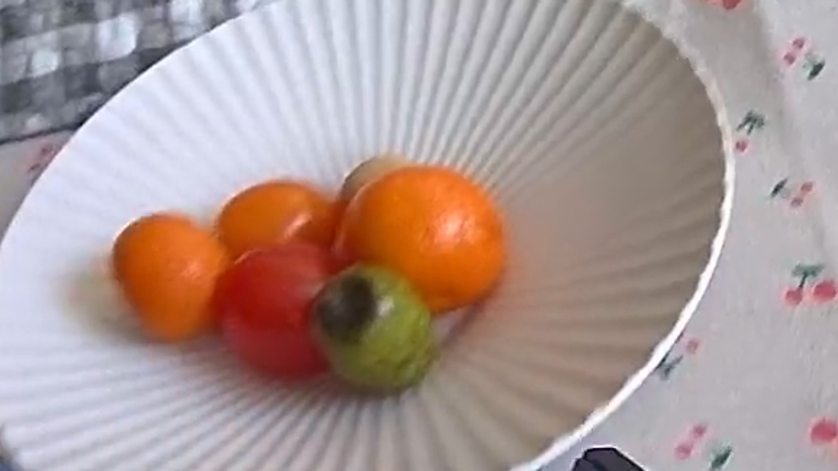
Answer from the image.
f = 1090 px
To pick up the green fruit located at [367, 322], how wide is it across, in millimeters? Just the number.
27
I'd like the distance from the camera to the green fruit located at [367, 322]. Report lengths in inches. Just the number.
10.2
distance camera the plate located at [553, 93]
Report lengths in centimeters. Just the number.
31.8
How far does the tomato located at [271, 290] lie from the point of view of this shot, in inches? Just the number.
11.4
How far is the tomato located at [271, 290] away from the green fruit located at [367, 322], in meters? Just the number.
0.038
